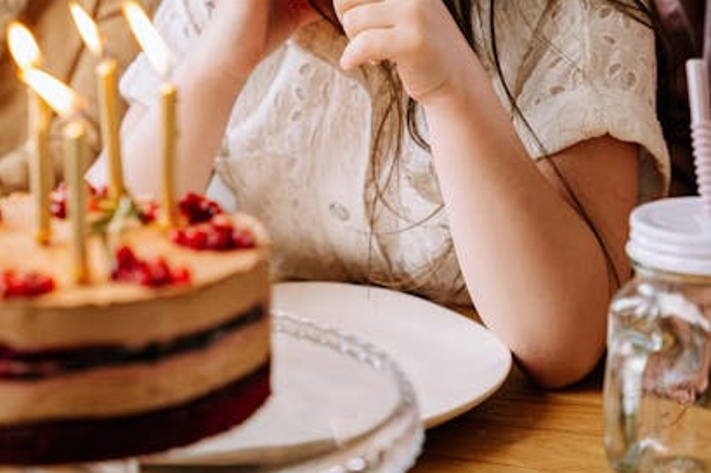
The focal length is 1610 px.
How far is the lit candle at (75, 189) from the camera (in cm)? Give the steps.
Edge pixels: (34, 67), (87, 282)
Actual size ≈ 11.4 cm
Apparent size = √((87 − 34)² + (282 − 67)²) = 221 px
Distance = focal length × actual size ÷ apparent size = 1610 × 11.4 ÷ 221 = 83.0 cm
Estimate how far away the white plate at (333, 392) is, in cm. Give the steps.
Edge pixels: (156, 462), (510, 358)
Actual size ≈ 24.9 cm
Apparent size = √((510 − 156)² + (462 − 358)²) = 369 px
Distance = focal length × actual size ÷ apparent size = 1610 × 24.9 ÷ 369 = 108.6 cm
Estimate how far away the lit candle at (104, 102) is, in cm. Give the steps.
Edge pixels: (78, 4), (120, 199)
Actual size ≈ 11.7 cm
Apparent size = √((120 − 78)² + (199 − 4)²) = 199 px
Distance = focal length × actual size ÷ apparent size = 1610 × 11.7 ÷ 199 = 94.7 cm
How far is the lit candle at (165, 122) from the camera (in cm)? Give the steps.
Edge pixels: (133, 2), (174, 224)
Actual size ≈ 12.7 cm
Apparent size = √((174 − 133)² + (224 − 2)²) = 226 px
Distance = focal length × actual size ÷ apparent size = 1610 × 12.7 ÷ 226 = 90.5 cm
